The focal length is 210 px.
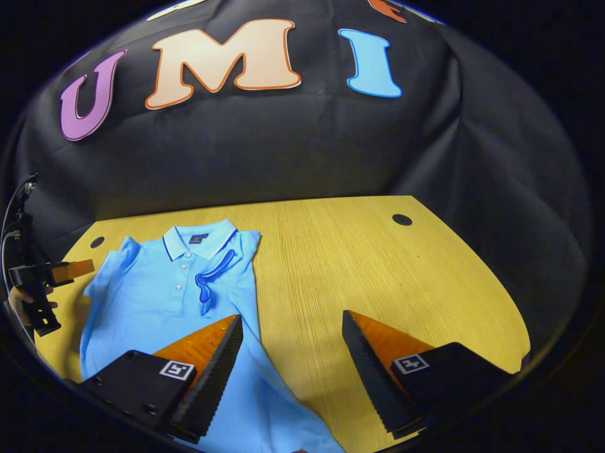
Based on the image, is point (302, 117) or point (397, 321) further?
point (302, 117)

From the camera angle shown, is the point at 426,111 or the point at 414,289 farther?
the point at 426,111

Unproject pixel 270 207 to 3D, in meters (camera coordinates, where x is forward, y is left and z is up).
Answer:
(0.509, 0.081, 0.054)

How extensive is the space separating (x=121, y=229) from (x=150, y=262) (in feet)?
0.79

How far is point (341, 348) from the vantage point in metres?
0.21

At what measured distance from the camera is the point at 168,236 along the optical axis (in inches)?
14.94

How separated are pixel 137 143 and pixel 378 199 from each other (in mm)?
681

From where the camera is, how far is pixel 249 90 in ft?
1.09

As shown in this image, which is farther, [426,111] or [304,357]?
[426,111]

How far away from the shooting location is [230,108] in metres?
0.35

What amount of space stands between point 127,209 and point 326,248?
581 mm

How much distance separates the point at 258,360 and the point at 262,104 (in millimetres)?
518

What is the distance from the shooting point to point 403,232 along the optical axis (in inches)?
16.79

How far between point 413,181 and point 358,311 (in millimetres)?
525

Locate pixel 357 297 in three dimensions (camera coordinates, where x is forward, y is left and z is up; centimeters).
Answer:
(28.2, -8.5, -12.1)

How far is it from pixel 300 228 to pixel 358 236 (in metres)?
0.13

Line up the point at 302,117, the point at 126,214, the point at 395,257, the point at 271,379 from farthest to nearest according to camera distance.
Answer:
the point at 126,214, the point at 302,117, the point at 395,257, the point at 271,379

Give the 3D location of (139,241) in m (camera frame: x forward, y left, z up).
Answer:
(0.371, 0.393, -0.038)

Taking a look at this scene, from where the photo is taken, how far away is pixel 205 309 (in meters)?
0.24

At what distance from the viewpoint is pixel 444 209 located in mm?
685

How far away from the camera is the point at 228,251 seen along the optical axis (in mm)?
333

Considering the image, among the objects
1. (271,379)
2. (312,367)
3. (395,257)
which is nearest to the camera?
(271,379)

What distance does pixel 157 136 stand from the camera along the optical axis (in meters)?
0.33
